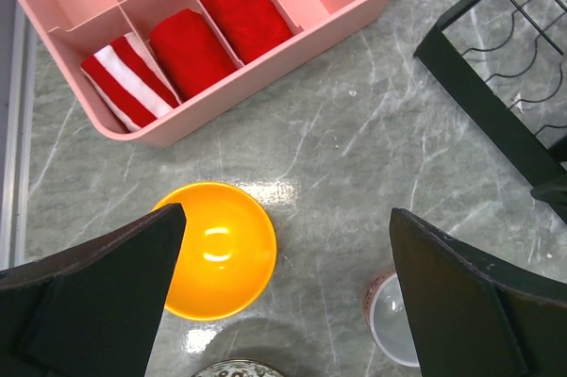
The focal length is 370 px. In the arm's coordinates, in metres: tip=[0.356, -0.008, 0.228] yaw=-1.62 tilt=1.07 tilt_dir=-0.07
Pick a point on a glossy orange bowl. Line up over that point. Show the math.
Glossy orange bowl: pixel (227, 258)
Spot straight below the gripper: (284, 230)
Error right in the picture ~ -0.052 m
Error up in the picture ~ -0.027 m
Picture right, in the arm's axes = (cos(yaw), sin(yaw)) = (cos(-1.62), sin(-1.62)) = (-0.049, -0.999)
Picture up, in the arm's axes = (-sin(yaw), cos(yaw)) = (0.999, -0.049)
Move = error right * picture right + error up * picture up = -0.052 * (-0.049, -0.999) + (-0.027) * (0.999, -0.049) = (-0.024, 0.053) m
Goal = tip + move = (0.356, -0.008) + (-0.024, 0.053) = (0.332, 0.045) m
Length of the move = sqrt((-0.024)**2 + 0.053**2) = 0.058 m
Lined up before the move (within 0.02 m)? 0.058 >= 0.02, so no
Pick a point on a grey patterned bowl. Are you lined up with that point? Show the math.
Grey patterned bowl: pixel (229, 376)
Spot straight below the gripper: (284, 230)
Error right in the picture ~ -0.047 m
Error up in the picture ~ -0.128 m
Picture right, in the arm's axes = (cos(yaw), sin(yaw)) = (cos(-1.62), sin(-1.62)) = (-0.049, -0.999)
Picture up, in the arm's axes = (-sin(yaw), cos(yaw)) = (0.999, -0.049)
Move = error right * picture right + error up * picture up = -0.047 * (-0.049, -0.999) + (-0.128) * (0.999, -0.049) = (-0.126, 0.053) m
Goal = tip + move = (0.356, -0.008) + (-0.126, 0.053) = (0.230, 0.045) m
Length of the move = sqrt((-0.126)**2 + 0.053**2) = 0.137 m
Lined up (within 0.02 m)? 0.137 >= 0.02, so no
